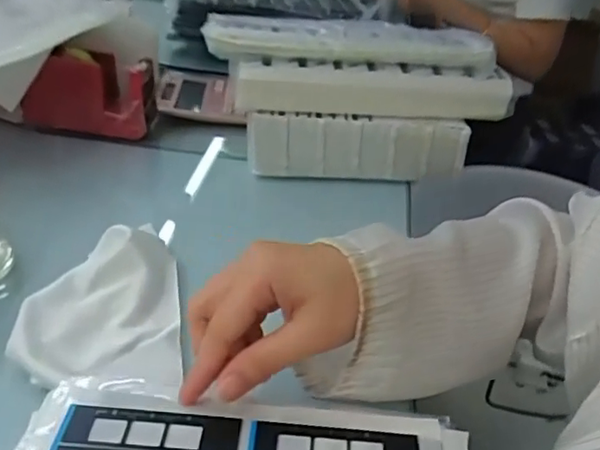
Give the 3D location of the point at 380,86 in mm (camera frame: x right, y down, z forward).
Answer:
(78, -133, 558)

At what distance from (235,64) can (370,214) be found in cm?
22.2

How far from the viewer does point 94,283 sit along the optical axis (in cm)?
41.5

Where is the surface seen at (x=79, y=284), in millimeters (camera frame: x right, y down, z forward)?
(-154, 41, 416)

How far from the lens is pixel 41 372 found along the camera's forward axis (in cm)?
36.4

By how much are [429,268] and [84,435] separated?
7.87 inches

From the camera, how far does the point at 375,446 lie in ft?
1.009

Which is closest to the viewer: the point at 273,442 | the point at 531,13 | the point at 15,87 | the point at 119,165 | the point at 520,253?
the point at 273,442

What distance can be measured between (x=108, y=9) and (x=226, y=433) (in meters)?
0.548

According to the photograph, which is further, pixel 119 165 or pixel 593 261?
pixel 119 165

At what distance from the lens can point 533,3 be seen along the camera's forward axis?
974mm

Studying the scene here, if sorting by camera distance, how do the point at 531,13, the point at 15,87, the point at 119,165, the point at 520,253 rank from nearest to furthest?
the point at 520,253 → the point at 15,87 → the point at 119,165 → the point at 531,13

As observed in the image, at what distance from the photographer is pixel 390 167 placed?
589mm

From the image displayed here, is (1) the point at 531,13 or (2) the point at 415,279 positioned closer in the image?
(2) the point at 415,279

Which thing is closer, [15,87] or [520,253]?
[520,253]

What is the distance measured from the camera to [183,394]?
317 millimetres

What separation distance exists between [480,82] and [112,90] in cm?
39.2

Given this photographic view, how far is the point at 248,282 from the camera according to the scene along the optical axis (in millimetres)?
311

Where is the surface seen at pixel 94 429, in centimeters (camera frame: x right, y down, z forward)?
(-10.4, 10.5, 30.4)

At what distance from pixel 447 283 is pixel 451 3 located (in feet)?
2.890

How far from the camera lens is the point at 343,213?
64.7 cm

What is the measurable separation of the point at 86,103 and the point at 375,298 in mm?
449

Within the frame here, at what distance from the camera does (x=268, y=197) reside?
618 mm
